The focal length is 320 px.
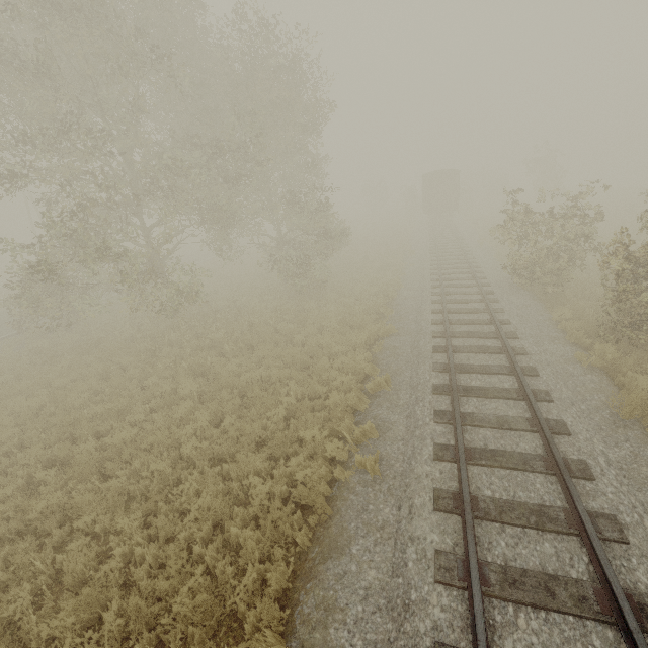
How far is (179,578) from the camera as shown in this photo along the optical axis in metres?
5.02

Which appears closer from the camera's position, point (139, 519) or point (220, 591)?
point (220, 591)

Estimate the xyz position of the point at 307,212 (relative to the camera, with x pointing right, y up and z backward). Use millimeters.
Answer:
(-817, 5474, -15852)

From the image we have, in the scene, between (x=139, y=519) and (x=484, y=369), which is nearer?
(x=139, y=519)

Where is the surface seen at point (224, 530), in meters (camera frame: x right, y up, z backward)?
(-1.86, -3.85, -6.06)

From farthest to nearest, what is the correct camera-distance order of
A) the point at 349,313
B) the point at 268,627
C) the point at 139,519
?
the point at 349,313 → the point at 139,519 → the point at 268,627

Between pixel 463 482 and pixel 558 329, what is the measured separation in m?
7.78

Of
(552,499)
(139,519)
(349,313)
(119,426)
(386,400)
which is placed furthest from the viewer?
(349,313)

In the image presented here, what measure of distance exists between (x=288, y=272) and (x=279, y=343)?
17.9 ft

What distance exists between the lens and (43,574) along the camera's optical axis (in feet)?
18.7

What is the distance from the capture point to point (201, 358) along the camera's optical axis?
11219 millimetres

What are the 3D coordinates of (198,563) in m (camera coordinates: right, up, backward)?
(-2.14, -4.11, -5.55)

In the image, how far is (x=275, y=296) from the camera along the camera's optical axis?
1780 centimetres

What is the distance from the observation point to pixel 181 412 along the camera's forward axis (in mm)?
8688

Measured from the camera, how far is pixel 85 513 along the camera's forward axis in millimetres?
6496

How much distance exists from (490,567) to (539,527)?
1.03 m

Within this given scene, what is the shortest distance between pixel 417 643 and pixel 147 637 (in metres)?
3.65

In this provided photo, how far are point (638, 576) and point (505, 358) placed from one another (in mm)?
5423

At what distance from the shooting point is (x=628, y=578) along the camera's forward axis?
4039 mm

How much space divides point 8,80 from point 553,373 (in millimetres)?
19960

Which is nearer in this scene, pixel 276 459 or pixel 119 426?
pixel 276 459

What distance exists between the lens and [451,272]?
16734 millimetres
